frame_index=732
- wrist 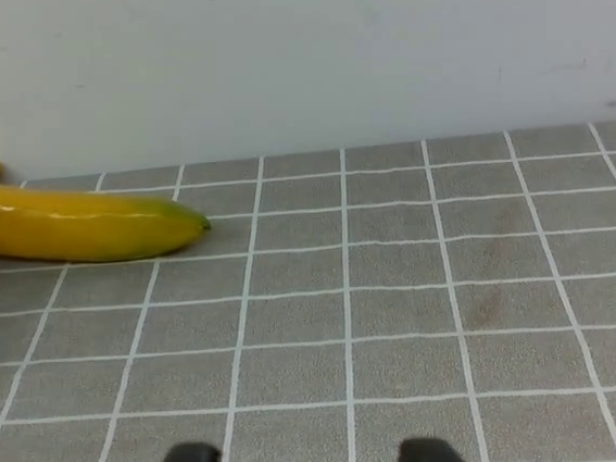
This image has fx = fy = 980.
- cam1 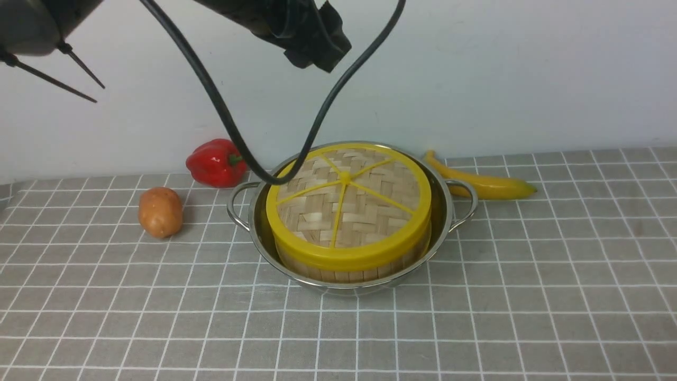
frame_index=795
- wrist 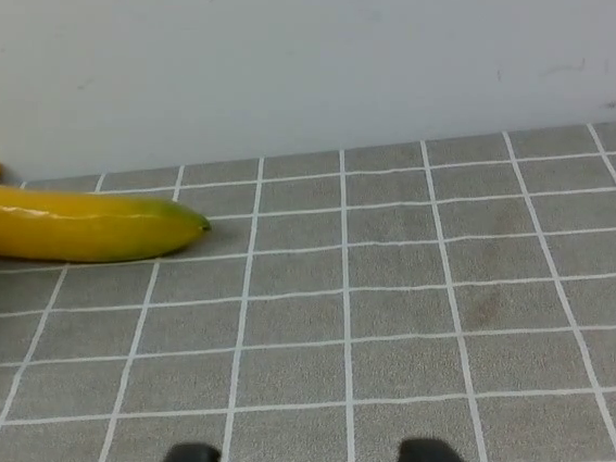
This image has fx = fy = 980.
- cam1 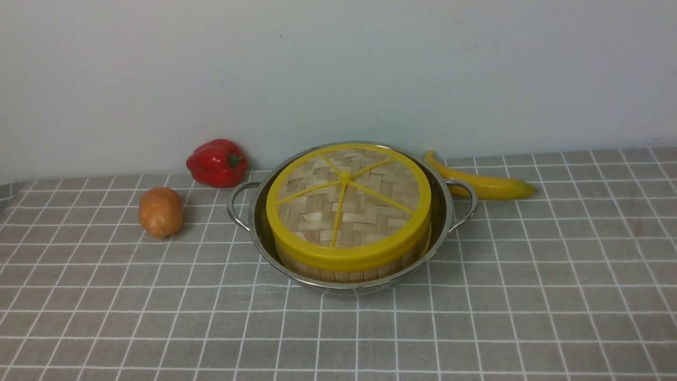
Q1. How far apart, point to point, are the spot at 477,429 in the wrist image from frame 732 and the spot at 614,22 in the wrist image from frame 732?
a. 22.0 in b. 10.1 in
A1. b

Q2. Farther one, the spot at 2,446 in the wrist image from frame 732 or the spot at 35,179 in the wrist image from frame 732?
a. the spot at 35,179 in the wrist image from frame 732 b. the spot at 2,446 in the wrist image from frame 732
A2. a

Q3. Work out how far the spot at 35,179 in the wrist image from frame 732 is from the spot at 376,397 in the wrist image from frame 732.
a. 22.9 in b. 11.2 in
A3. b

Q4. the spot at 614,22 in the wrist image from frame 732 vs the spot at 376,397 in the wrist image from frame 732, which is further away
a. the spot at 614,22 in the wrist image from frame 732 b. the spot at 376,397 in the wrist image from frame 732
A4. a

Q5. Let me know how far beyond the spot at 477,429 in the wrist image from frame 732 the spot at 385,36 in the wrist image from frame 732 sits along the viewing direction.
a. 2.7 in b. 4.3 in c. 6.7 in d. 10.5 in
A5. c

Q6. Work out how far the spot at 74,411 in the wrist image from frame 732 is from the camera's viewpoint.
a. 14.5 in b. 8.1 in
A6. a

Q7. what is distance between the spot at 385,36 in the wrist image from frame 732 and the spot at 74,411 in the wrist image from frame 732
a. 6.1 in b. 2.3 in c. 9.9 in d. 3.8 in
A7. c

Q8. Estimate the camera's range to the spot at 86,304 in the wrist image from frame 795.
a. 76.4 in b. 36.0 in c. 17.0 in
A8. c

